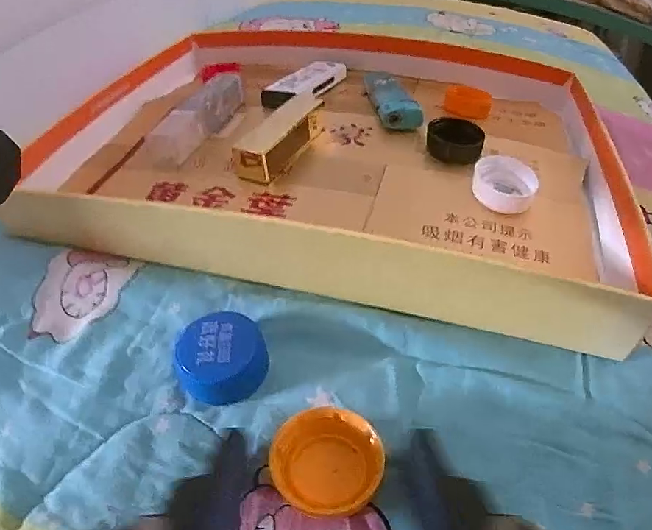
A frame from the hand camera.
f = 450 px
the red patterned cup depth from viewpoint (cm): No red patterned cup in view.
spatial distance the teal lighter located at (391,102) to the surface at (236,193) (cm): 10
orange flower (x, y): Not in frame.
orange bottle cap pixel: (325,462)
